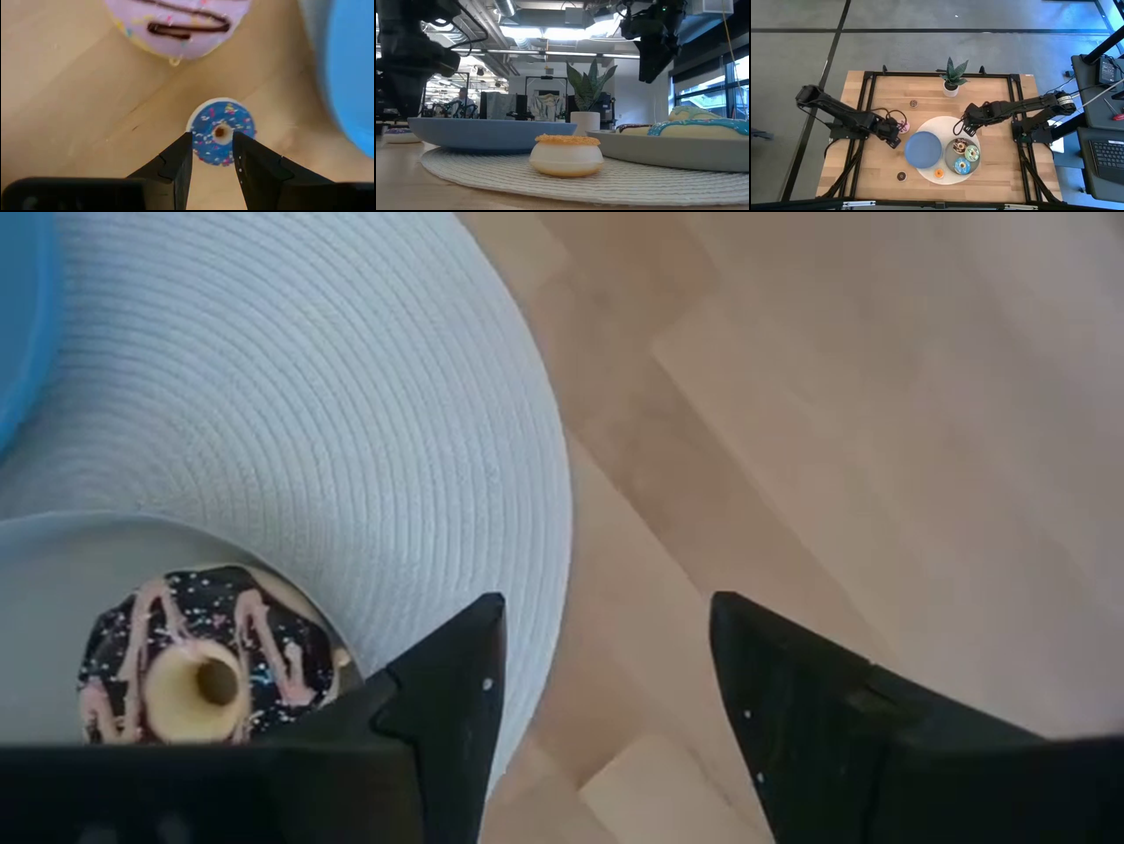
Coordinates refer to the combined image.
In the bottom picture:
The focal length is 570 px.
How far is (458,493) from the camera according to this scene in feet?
0.737

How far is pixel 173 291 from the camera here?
0.213 meters

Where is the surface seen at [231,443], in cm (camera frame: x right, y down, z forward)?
(-12.7, -3.3, 21.5)

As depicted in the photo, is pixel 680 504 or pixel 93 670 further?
pixel 680 504

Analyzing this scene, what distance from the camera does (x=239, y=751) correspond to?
0.034 m

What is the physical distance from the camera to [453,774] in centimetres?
7.4

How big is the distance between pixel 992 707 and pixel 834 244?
0.715 ft

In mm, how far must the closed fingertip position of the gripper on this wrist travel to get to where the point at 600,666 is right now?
128

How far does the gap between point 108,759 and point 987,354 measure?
324 millimetres

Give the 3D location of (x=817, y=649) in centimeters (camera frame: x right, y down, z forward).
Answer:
(3.6, 1.7, 8.0)

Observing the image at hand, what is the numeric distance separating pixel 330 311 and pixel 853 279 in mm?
221

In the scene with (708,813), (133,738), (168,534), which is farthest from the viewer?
(708,813)

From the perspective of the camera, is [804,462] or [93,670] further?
[804,462]

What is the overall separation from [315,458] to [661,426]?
0.456ft

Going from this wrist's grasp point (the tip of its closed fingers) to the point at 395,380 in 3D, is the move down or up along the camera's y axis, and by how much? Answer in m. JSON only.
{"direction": "up", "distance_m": 0.077}

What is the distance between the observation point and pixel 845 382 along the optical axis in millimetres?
246

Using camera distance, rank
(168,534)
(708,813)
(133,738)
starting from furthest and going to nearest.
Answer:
(708,813)
(168,534)
(133,738)

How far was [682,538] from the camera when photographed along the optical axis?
0.777ft

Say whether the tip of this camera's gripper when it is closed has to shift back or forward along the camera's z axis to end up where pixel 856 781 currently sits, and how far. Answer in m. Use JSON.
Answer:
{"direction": "back", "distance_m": 0.047}

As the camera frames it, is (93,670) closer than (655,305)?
Yes

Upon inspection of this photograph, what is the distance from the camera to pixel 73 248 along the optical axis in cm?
20.9

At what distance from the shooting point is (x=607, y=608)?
0.232 meters

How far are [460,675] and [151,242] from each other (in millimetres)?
236

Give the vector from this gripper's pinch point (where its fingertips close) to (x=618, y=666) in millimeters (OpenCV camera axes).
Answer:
(12, 38, 123)

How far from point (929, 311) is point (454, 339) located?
8.25 inches

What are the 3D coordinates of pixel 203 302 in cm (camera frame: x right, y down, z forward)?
(-13.8, -8.6, 21.4)

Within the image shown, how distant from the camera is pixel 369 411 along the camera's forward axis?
0.726 ft
